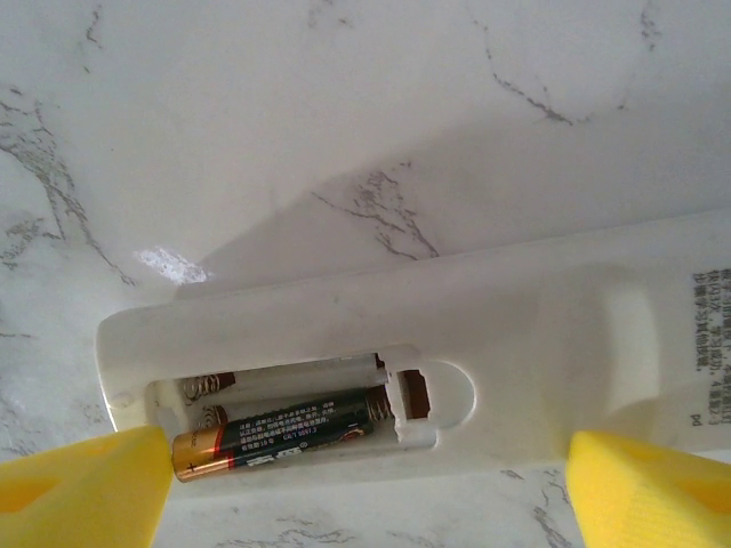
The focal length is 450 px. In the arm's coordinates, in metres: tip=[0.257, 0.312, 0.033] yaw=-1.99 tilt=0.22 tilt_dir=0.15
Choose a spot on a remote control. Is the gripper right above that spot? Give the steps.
Remote control: at (548, 332)
Going straight down, the gripper lands at: (370, 440)
Error right in the image ~ 0.034 m
Error up in the image ~ 0.026 m
Image right, in the arm's axes = (cos(yaw), sin(yaw)) = (cos(-1.99), sin(-1.99)) = (-0.407, -0.913)
Image up, in the arm's axes = (-sin(yaw), cos(yaw)) = (0.913, -0.407)
Move = error right * image right + error up * image up = 0.034 * (-0.407, -0.913) + 0.026 * (0.913, -0.407) = (0.010, -0.042) m
Goal = tip + move = (0.257, 0.312) + (0.010, -0.042) = (0.267, 0.270) m
Distance to move = sqrt(0.010**2 + (-0.042)**2) = 0.043 m
Lined up (within 0.02 m)? 0.043 >= 0.02, so no
